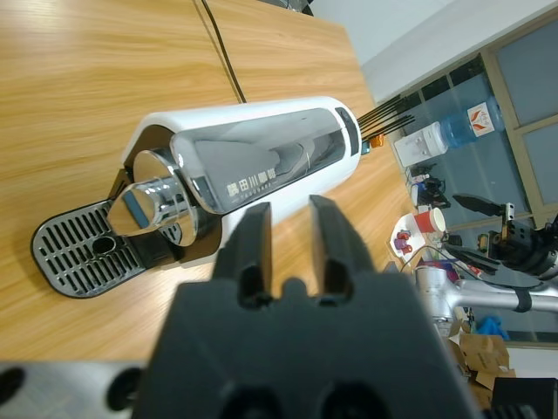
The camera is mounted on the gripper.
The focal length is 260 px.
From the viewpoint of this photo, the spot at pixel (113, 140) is 0.30 m away.
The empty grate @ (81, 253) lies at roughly 0.24 m from the camera.
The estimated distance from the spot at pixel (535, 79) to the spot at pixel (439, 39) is 0.79 m.
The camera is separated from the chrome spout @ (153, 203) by 0.15 m.
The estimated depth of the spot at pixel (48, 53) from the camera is 0.27 m.
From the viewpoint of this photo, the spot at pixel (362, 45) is 2.01 m away.
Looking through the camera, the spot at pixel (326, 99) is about 0.25 m away.
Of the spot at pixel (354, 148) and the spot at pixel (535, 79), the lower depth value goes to the spot at pixel (354, 148).
